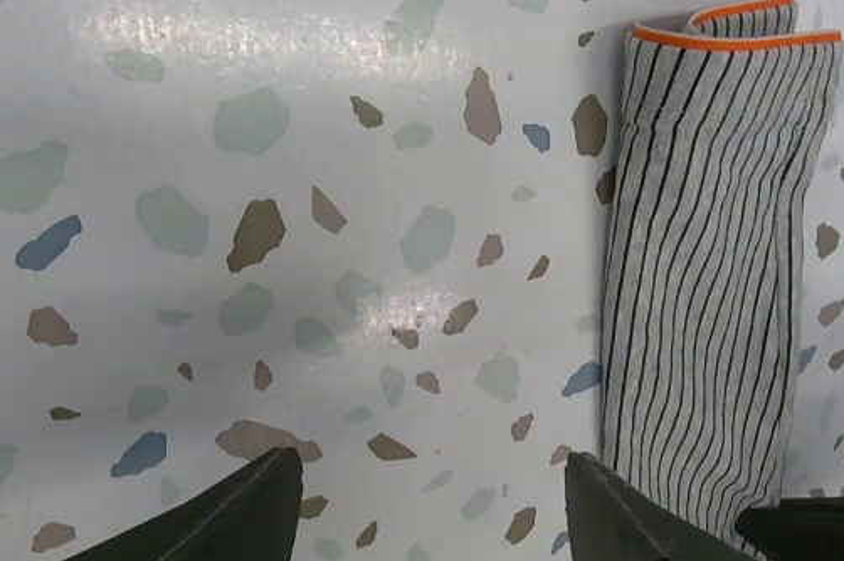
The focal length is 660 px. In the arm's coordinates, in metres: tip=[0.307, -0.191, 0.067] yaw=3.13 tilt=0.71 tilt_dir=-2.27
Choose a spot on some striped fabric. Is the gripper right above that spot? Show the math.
Striped fabric: at (728, 96)
Spot straight below the gripper: (348, 384)
Error right in the image ≈ 0.131 m
Error up in the image ≈ 0.084 m
Image right, in the arm's axes = (cos(yaw), sin(yaw)) = (cos(3.13), sin(3.13)) = (-1.000, 0.012)
Image up, in the arm's axes = (-sin(yaw), cos(yaw)) = (-0.012, -1.000)
Move = error right * image right + error up * image up = 0.131 * (-1.000, 0.012) + 0.084 * (-0.012, -1.000) = (-0.132, -0.082) m
Target = tip + move = (0.307, -0.191) + (-0.132, -0.082) = (0.175, -0.273) m
Distance to move = sqrt((-0.132)^2 + (-0.082)^2) = 0.155 m
Lined up (within 0.02 m)? 0.155 >= 0.02, so no
